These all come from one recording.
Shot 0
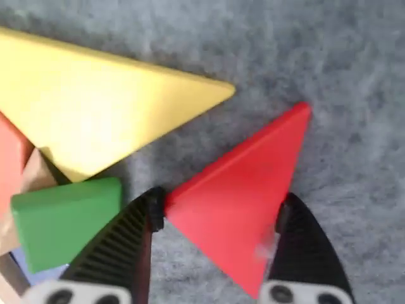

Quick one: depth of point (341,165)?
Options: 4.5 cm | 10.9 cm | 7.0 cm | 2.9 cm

10.9 cm

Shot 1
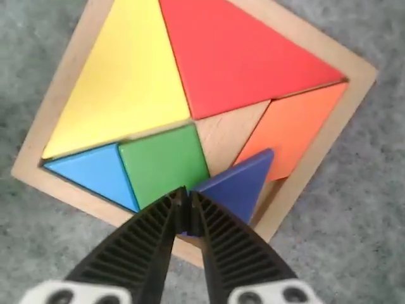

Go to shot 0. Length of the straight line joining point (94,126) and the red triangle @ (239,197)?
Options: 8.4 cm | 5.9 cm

5.9 cm

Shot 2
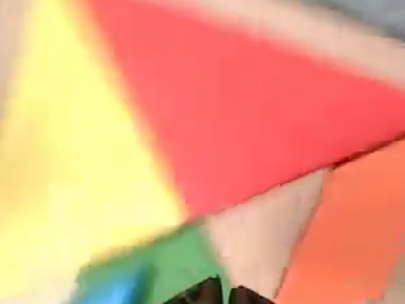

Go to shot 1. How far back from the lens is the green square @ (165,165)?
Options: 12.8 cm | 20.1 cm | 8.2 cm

12.8 cm

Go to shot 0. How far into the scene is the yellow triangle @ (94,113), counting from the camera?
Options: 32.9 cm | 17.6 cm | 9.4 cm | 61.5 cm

9.4 cm

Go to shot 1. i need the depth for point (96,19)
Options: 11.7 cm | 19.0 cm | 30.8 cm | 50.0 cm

11.7 cm

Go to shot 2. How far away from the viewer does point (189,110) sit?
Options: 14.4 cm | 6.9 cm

14.4 cm

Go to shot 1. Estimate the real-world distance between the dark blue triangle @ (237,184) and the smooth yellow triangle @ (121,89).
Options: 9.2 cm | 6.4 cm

6.4 cm

